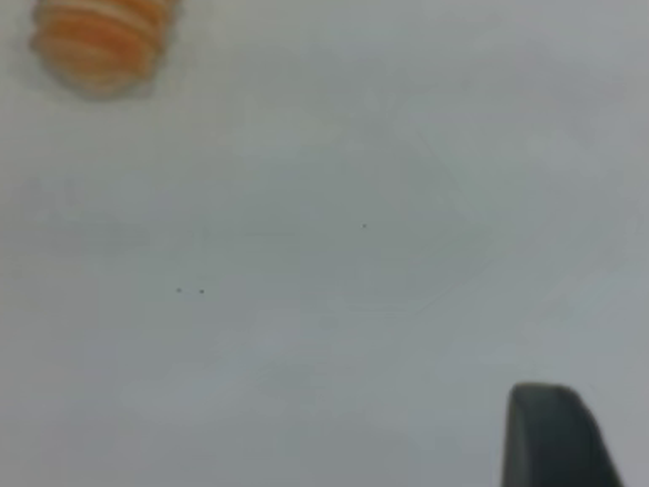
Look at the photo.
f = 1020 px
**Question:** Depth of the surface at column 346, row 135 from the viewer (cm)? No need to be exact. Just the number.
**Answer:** 48

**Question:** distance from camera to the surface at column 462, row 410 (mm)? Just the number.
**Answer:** 432

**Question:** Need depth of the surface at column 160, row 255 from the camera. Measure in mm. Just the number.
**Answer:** 448

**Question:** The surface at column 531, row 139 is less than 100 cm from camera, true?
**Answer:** yes

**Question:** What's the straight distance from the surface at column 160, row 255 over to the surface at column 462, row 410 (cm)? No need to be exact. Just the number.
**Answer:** 14

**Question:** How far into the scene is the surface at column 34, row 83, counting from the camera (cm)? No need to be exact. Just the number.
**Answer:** 48

